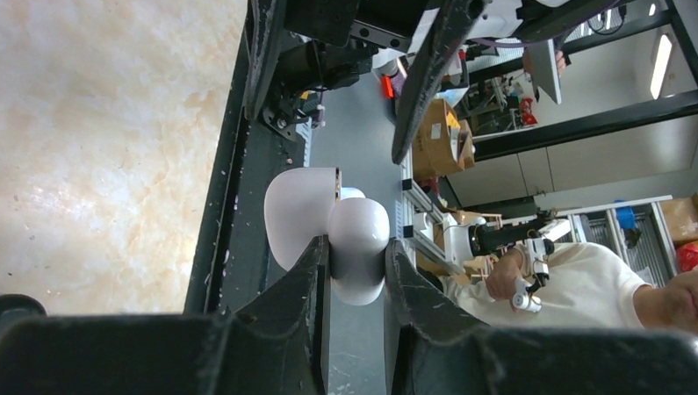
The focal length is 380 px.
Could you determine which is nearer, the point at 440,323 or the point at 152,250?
the point at 440,323

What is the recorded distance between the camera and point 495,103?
19.021ft

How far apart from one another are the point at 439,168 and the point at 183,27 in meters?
3.041

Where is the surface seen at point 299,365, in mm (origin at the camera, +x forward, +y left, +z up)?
(71, 9, -32)

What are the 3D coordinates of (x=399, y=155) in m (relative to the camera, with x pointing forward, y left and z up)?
(0.194, -0.026, 0.021)

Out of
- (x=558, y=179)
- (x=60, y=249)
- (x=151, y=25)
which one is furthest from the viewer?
(x=558, y=179)

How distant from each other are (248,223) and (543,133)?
4.565 meters

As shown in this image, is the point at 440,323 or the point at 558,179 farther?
the point at 558,179

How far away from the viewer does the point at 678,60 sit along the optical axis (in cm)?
425.8

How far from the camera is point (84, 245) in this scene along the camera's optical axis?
29.3 centimetres

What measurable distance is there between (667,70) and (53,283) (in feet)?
19.160

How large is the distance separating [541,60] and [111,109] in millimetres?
1034

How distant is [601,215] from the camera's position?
135.11 inches

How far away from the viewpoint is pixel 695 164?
3860 millimetres

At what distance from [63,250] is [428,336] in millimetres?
313

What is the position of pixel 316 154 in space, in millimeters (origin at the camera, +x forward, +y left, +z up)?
(616, 52, 69)

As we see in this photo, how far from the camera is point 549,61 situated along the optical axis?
0.971 metres

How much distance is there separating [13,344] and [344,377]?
590 millimetres

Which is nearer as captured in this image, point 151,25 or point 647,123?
point 151,25

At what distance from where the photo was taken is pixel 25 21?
0.286m

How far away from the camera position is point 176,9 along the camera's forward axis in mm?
416

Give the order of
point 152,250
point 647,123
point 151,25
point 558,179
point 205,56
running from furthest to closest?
point 558,179
point 647,123
point 205,56
point 151,25
point 152,250

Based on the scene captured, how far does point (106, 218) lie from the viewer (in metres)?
0.311
